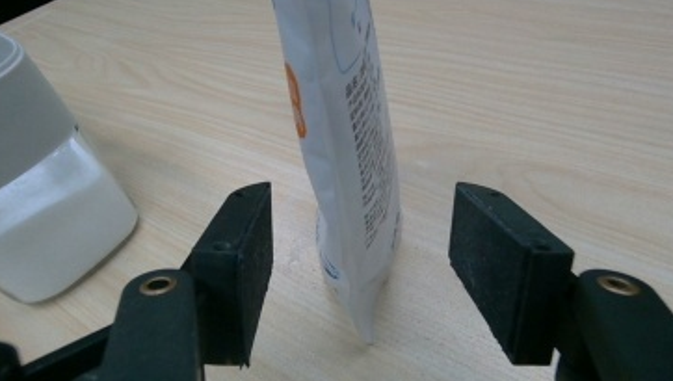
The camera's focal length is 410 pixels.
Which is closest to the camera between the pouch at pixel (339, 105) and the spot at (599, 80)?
The pouch at pixel (339, 105).

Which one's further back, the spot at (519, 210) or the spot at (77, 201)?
The spot at (77, 201).

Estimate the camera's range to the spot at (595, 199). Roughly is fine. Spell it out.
Twenty centimetres.

